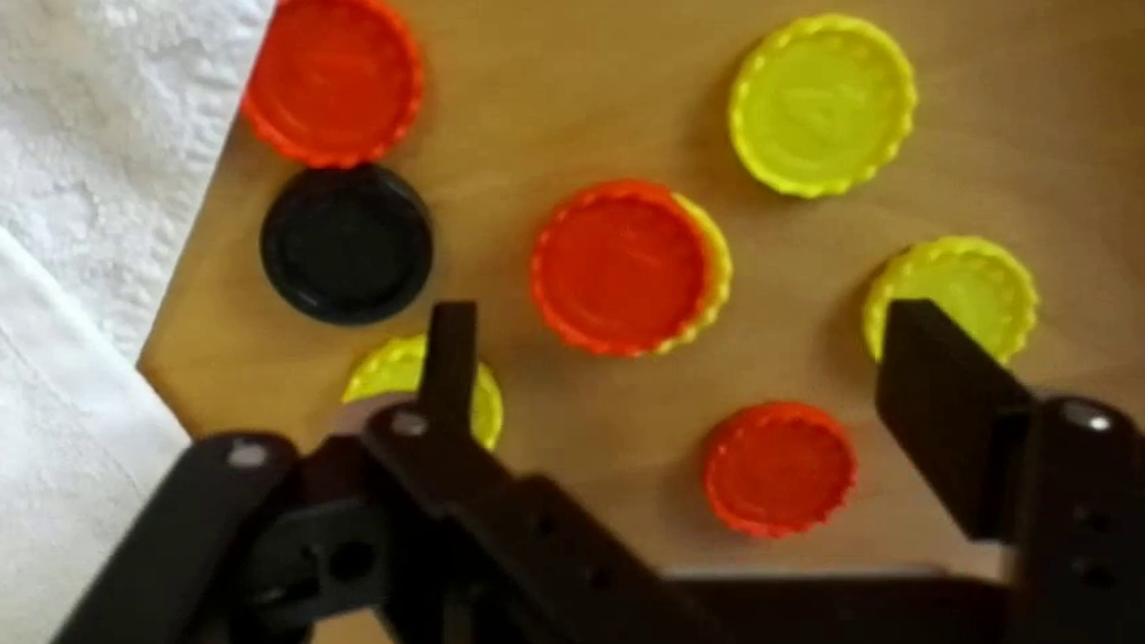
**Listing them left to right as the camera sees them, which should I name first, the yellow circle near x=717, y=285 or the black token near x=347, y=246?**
the black token

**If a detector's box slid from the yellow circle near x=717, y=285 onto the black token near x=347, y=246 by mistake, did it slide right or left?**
left

